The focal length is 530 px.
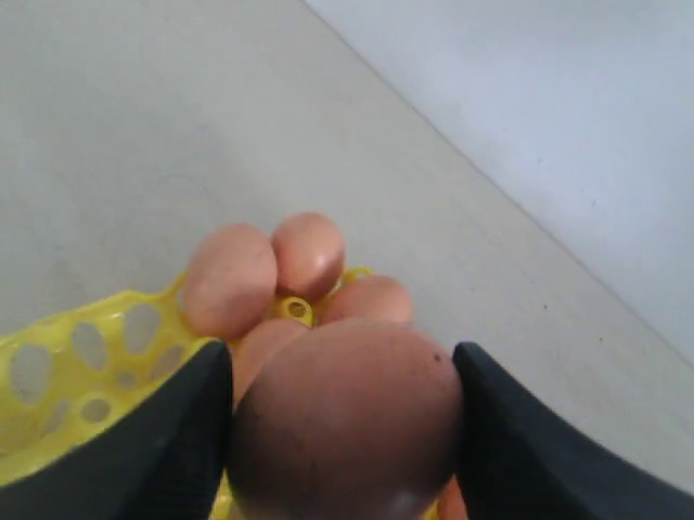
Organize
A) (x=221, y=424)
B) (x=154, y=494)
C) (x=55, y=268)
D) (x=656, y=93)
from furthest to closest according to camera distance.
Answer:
(x=656, y=93)
(x=55, y=268)
(x=221, y=424)
(x=154, y=494)

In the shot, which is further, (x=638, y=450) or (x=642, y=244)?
(x=642, y=244)

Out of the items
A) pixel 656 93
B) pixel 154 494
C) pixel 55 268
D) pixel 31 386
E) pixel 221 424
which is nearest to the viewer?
pixel 154 494

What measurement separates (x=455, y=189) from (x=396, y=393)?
0.37 meters

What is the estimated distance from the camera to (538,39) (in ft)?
1.30

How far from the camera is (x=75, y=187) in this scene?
1.062 feet

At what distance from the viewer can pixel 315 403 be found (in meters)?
0.09

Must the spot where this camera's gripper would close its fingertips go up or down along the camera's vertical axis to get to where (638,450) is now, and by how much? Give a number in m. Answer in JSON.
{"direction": "down", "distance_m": 0.099}

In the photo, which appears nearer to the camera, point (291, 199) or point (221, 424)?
point (221, 424)

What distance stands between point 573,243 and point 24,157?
1.306 ft

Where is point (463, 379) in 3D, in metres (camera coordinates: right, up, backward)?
(0.023, -0.028, -0.105)

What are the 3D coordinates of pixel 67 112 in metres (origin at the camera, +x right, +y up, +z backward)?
(-0.185, 0.084, -0.360)

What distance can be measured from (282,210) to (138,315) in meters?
0.13

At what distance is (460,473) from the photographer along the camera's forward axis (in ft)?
0.35

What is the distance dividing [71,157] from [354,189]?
191mm

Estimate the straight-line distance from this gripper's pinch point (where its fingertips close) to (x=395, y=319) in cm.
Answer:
13.1

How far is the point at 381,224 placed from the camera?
390 millimetres

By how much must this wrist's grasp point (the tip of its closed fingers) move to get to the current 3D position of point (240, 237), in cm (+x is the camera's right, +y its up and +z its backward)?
(-4.9, 3.2, -13.1)

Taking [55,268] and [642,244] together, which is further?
[642,244]

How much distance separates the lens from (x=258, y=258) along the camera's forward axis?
24.7 centimetres

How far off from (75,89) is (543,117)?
343 millimetres

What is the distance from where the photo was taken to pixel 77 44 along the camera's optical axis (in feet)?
1.33

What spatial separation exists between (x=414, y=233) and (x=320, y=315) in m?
0.15

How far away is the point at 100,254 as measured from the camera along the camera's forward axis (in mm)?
301

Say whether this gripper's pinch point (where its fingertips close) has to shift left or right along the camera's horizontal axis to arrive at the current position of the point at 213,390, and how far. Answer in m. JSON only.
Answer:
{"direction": "left", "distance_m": 0.024}

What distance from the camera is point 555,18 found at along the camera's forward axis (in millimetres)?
381

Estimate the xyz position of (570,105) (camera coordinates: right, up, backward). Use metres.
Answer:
(0.166, 0.097, -0.396)
